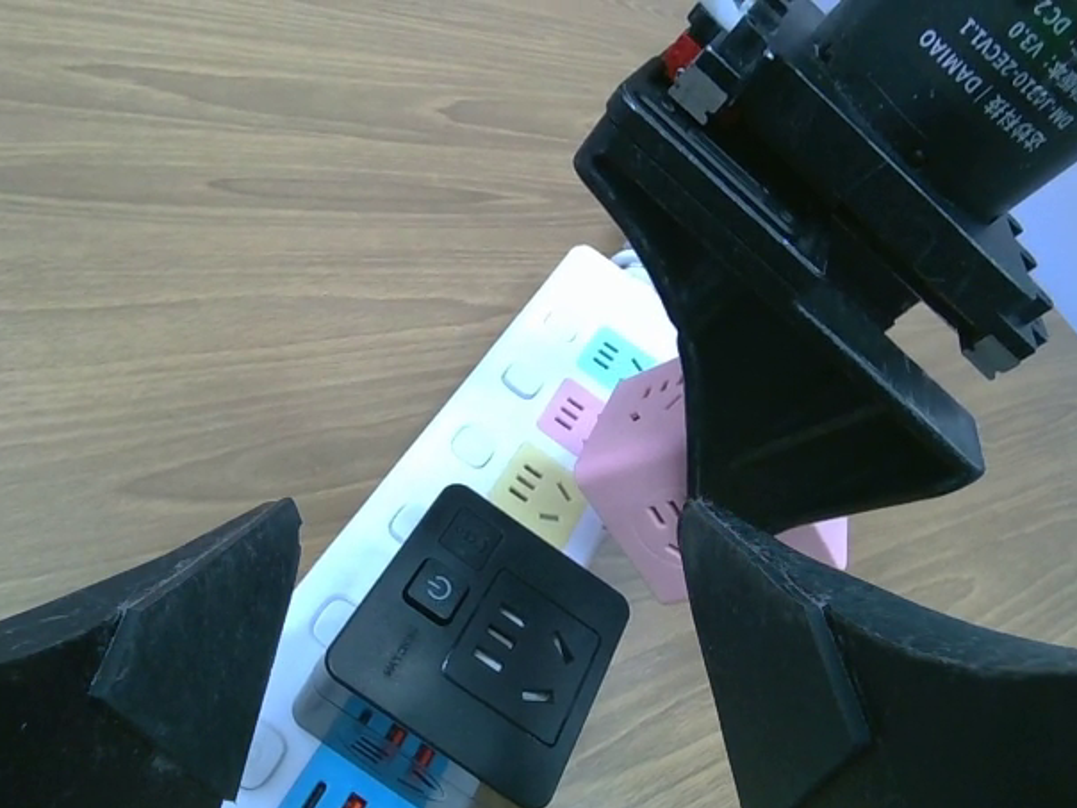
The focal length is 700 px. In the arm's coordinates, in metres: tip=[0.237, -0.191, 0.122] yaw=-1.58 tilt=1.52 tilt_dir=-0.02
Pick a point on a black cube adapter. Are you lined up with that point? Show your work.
Black cube adapter: at (453, 687)
Spot straight below the gripper: (452, 564)
Error right in the picture ≈ 0.003 m
Error up in the picture ≈ -0.029 m
Picture right, in the arm's axes = (cos(yaw), sin(yaw)) = (cos(-1.58), sin(-1.58)) = (-0.009, -1.000)
Picture up, in the arm's axes = (-sin(yaw), cos(yaw)) = (1.000, -0.009)
Move = error right × picture right + error up × picture up = 0.003 × (-0.009, -1.000) + (-0.029) × (1.000, -0.009) = (-0.029, -0.003) m
New position = tip + move = (0.237, -0.191) + (-0.029, -0.003) = (0.208, -0.194) m
Length of the move = √((-0.029)² + (-0.003)²) = 0.029 m
Lined up (within 0.02 m)? 0.029 ≥ 0.02, so no
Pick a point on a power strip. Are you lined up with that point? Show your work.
Power strip: at (592, 329)
Spot straight below the gripper: (452, 564)
Error right in the picture ≈ 0.076 m
Error up in the picture ≈ 0.156 m
Picture right, in the arm's axes = (cos(yaw), sin(yaw)) = (cos(-1.58), sin(-1.58)) = (-0.009, -1.000)
Picture up, in the arm's axes = (-sin(yaw), cos(yaw)) = (1.000, -0.009)
Move = error right × picture right + error up × picture up = 0.076 × (-0.009, -1.000) + 0.156 × (1.000, -0.009) = (0.155, -0.077) m
New position = tip + move = (0.237, -0.191) + (0.155, -0.077) = (0.392, -0.268) m
Length of the move = √(0.155² + (-0.077)²) = 0.173 m
Lined up (within 0.02 m)? 0.173 ≥ 0.02, so no
